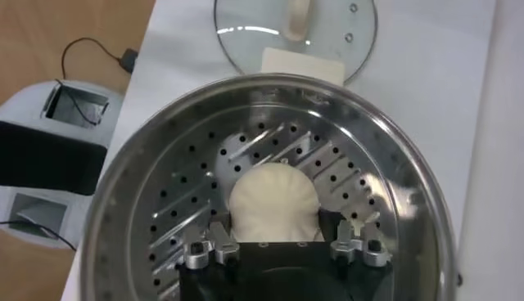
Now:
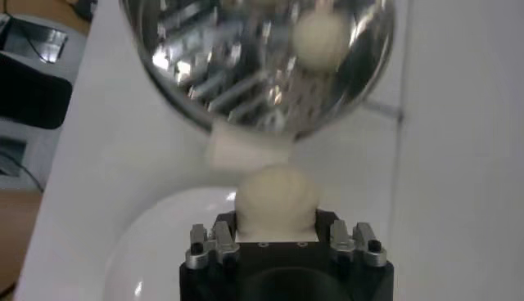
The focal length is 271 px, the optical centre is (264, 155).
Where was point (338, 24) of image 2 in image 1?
hidden
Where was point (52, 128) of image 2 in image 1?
[87, 194]
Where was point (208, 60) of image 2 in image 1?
hidden
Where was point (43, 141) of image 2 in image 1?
[80, 206]
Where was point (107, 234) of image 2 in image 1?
out of view
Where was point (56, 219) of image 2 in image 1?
out of view
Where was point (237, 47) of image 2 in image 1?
hidden
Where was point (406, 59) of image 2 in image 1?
[468, 196]
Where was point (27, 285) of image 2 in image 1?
out of view
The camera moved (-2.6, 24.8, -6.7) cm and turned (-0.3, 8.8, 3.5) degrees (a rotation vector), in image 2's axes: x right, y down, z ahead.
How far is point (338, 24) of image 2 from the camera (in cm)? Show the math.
Match in image 1: hidden, so can't triangulate
Estimated depth ~ 31.8 cm
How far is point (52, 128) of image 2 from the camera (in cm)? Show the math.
Match in image 1: (87, 194)
Lens distortion: small
Without the rotation = (87, 194) rotated by (0.3, -8.8, -3.5) degrees = (24, 211)
Shift in y = 211 - 128 = 83 px
Pixels from centre = 211 - 155 = 56 px
Depth = (focal length * move down - pixels from centre * move ahead) / shift = (271 * 24.8 - 56 * (-6.7)) / 83 = (6720.8 - (-375.2)) / 83 = 7096 / 83 = 85.5 cm
